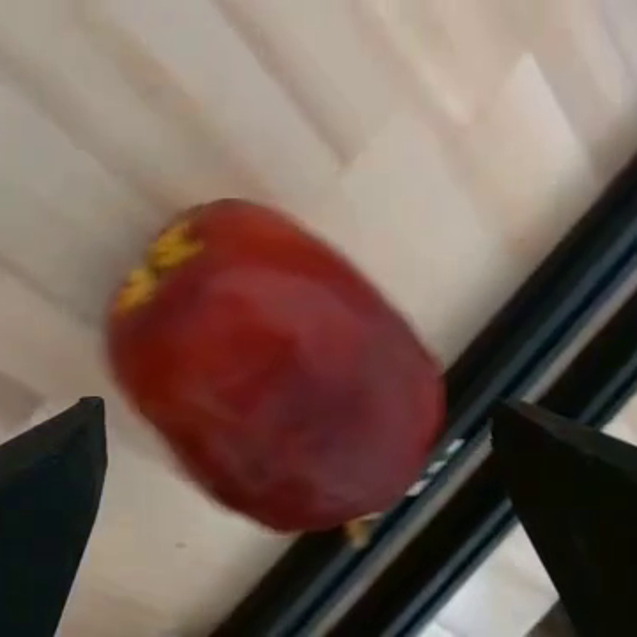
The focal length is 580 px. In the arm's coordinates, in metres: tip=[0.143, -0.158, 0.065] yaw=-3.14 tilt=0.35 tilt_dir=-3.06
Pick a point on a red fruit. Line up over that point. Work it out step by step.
Red fruit: pixel (278, 416)
Spot straight below the gripper: (275, 379)
Offset right in the picture ~ 0.000 m
Offset up in the picture ~ -0.009 m
Picture right, in the arm's axes = (cos(yaw), sin(yaw)) = (cos(-3.14), sin(-3.14)) = (-1.000, -0.002)
Picture up, in the arm's axes = (-sin(yaw), cos(yaw)) = (0.002, -1.000)
Move = offset right * picture right + offset up * picture up = 0.000 * (-1.000, -0.002) + (-0.009) * (0.002, -1.000) = (0.000, 0.009) m
Goal = tip + move = (0.143, -0.158) + (0.000, 0.009) = (0.143, -0.149) m
Length of the move = sqrt(0.000**2 + 0.009**2) = 0.009 m
Already lined up (within 0.02 m)? 0.009 < 0.02, so yes
